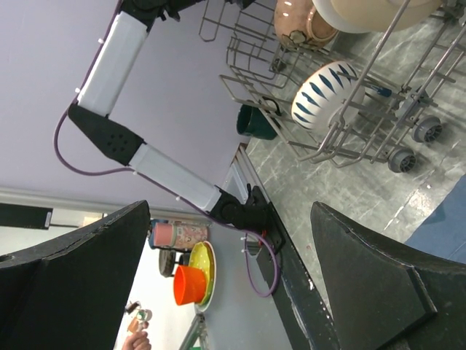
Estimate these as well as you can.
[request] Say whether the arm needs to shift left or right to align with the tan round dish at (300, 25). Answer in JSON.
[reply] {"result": "right"}
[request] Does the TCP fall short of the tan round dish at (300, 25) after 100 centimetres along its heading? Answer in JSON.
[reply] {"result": false}
